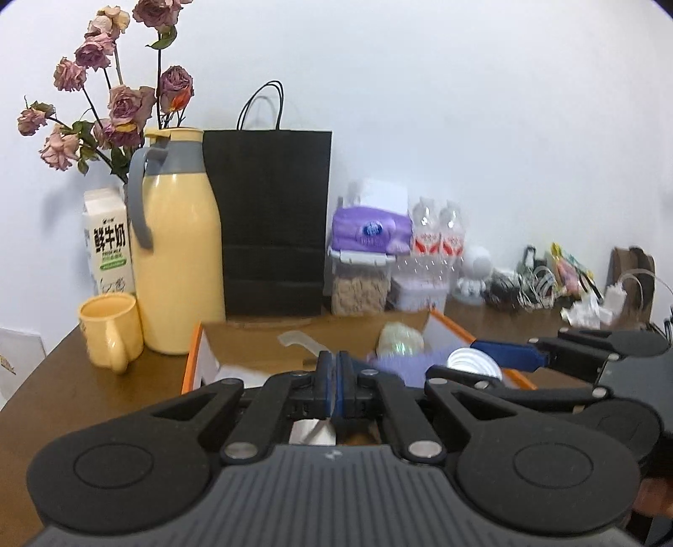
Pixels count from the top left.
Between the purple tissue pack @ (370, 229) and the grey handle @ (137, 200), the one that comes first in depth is the grey handle.
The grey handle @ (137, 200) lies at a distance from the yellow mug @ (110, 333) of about 17 cm.
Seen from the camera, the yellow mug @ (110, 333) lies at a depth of 31 cm.
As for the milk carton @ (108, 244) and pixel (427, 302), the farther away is pixel (427, 302).
